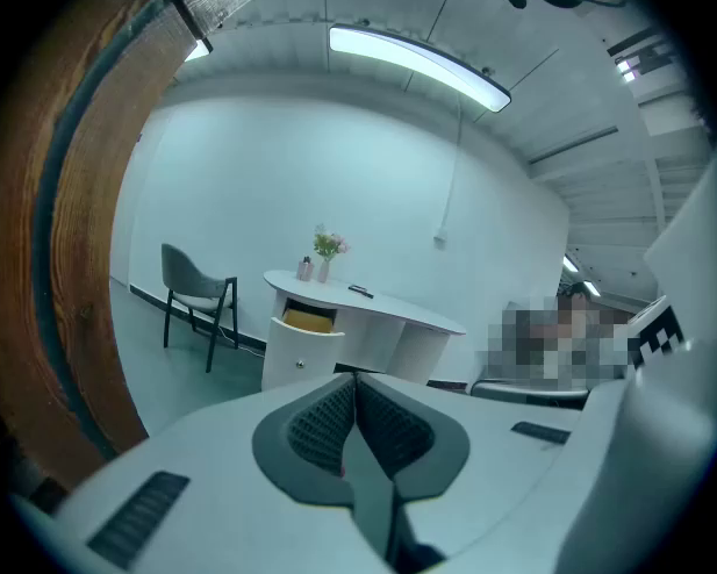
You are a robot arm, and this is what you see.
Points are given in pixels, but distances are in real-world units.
straight-line distance point column 264, row 282 to point column 456, row 350 - 183.9 cm
further back: point column 394, row 313 or point column 264, row 282 - point column 264, row 282
point column 372, row 301 distance from viewpoint - 99.3 cm
point column 456, row 350 distance from lens - 152.8 cm
distance camera to point column 349, row 133 - 119.7 cm
